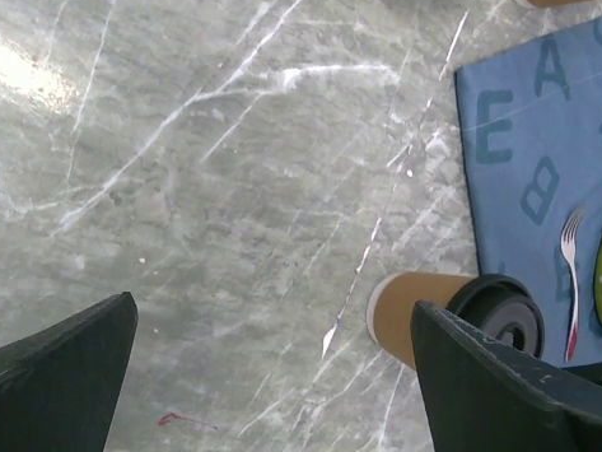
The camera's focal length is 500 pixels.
measured distance the surface at (579, 438) to the surface at (289, 317) (centimeters): 28.8
depth diff the surface at (289, 317) - the surface at (579, 438) (centimeters): 28.2
nearer the camera, the surface at (78, 71) or the surface at (24, 360): surface at (24, 360)
